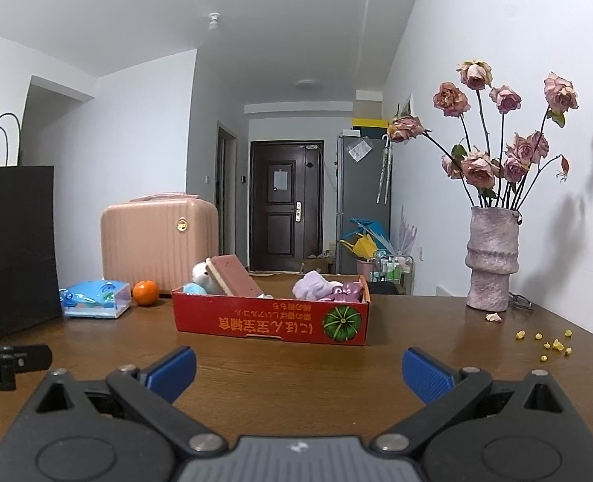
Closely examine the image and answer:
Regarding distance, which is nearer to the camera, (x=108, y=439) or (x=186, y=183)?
(x=108, y=439)

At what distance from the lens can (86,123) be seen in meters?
2.983

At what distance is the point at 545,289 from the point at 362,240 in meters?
2.231

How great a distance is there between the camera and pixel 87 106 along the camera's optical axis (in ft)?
9.749

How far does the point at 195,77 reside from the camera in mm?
2889

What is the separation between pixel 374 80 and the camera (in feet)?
11.062

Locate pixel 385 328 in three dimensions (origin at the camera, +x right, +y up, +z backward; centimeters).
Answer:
(16.3, -15.7, -55.1)

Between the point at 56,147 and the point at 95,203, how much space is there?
1.109m

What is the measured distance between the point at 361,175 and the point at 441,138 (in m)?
1.631

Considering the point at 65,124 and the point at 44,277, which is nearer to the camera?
the point at 44,277

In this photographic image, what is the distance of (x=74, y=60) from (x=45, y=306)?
346.4cm

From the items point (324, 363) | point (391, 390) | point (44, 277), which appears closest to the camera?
point (391, 390)

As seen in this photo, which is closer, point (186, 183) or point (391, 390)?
point (391, 390)

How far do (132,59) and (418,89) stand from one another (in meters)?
2.922

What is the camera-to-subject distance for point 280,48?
2931mm

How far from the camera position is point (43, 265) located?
1.669 feet

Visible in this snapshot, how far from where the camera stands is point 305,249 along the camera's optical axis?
511.2 centimetres

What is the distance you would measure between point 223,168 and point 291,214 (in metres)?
1.387

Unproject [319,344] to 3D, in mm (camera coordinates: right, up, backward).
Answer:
(37, -162, -481)

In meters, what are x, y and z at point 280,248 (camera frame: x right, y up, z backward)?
(-0.262, -0.124, -5.147)

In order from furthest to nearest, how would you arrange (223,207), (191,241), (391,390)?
(223,207), (191,241), (391,390)

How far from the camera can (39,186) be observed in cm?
49.5

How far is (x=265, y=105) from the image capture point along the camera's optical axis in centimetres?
467.1
